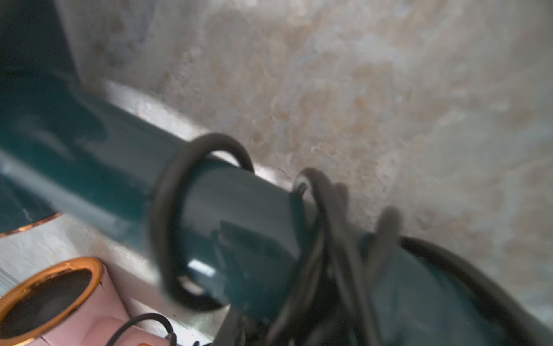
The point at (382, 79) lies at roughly 6.1 centimetres from the camera.
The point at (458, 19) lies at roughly 5.1 centimetres from the camera.
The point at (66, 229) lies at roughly 19.4 centimetres from the camera.
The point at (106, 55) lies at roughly 9.4 centimetres from the camera.
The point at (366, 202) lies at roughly 7.8 centimetres from the camera.
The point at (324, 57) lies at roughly 6.4 centimetres from the camera.
